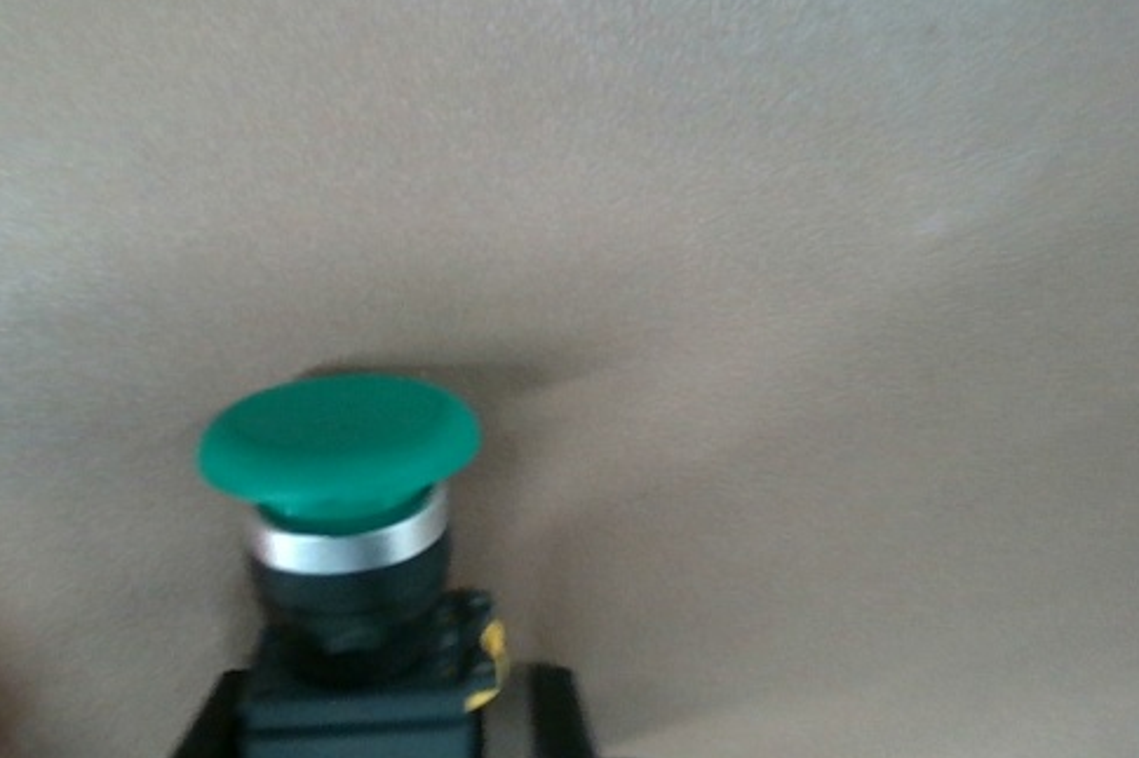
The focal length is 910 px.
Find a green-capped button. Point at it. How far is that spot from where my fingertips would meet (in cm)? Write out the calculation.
Where the fingertips would meet: at (398, 717), depth ~ 16.4 cm
Green-capped button: at (337, 456), depth ~ 12.0 cm
Forward = object depth - fingertip depth = 12.0 - 16.4 = -4.4 cm
Right of the fingertips ~ -0.5 cm
Down from the fingertips ~ -5.1 cm
Distance = sqrt(forward**2 + right**2 + down**2) = sqrt((-4.4)**2 + (-0.5)**2 + (-5.1)**2) = 6.8 cm
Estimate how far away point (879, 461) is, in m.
0.148
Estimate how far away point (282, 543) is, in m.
0.122
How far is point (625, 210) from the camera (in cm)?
13.9
